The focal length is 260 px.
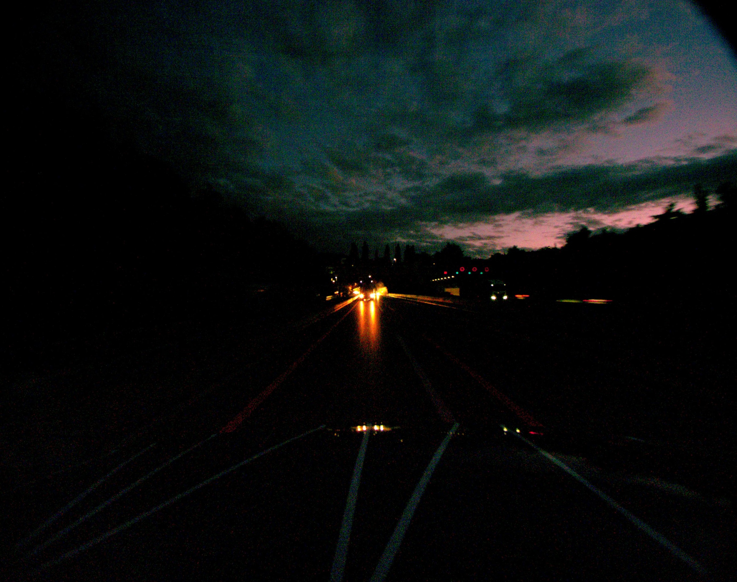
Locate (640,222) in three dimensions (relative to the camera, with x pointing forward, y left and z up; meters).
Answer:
(48.46, -50.62, 13.36)

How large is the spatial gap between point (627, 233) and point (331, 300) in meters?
58.8

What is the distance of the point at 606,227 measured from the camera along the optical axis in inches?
2025

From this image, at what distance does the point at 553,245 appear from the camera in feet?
220

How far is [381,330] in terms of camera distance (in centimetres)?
1097

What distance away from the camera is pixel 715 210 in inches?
1291

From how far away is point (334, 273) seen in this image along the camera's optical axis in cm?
7621

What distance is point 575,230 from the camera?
57.3 metres

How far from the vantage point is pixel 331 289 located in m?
53.1

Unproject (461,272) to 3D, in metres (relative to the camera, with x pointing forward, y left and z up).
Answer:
(76.15, -26.89, 6.31)

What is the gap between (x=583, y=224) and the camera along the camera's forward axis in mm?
56823

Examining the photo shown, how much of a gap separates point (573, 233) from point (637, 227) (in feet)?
35.3

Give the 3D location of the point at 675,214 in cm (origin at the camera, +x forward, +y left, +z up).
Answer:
(4012, -4730, 1221)

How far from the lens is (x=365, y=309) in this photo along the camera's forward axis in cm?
2307

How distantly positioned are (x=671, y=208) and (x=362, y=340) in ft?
203
